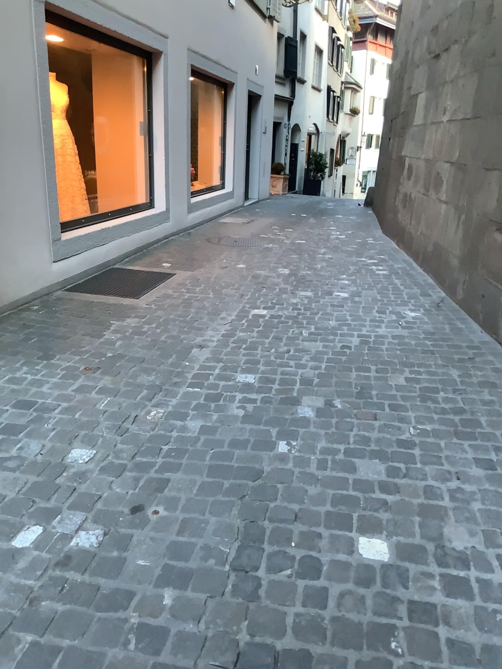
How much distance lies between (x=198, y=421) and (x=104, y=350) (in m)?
1.01

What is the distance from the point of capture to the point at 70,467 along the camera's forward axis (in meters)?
2.14

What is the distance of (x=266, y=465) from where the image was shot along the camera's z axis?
218 cm

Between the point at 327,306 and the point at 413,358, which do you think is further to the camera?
the point at 327,306

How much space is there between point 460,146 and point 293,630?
4.15m

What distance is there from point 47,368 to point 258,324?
143cm

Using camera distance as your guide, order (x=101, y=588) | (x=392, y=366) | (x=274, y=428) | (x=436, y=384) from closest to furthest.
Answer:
(x=101, y=588)
(x=274, y=428)
(x=436, y=384)
(x=392, y=366)

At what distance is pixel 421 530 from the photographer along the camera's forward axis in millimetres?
1797

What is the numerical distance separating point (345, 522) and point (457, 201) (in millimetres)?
3460

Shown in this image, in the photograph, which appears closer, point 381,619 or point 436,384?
point 381,619

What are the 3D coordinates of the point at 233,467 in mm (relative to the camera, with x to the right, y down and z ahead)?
(-67, 549, 2166)

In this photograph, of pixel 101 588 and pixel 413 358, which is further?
pixel 413 358

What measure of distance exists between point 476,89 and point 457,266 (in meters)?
1.36

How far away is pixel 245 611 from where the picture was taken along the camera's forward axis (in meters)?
1.50

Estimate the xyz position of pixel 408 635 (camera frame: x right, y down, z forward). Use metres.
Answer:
(0.41, 0.79, 1.43)

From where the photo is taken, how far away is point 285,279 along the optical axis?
4949mm

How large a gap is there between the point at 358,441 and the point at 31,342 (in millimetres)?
2068

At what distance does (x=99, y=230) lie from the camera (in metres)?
4.96

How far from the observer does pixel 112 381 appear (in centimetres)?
288

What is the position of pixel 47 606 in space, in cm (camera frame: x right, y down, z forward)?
(-56, 77, 153)

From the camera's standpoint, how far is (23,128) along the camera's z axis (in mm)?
3711

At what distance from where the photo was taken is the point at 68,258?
4492 mm

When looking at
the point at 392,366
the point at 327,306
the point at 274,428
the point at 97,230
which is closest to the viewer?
the point at 274,428
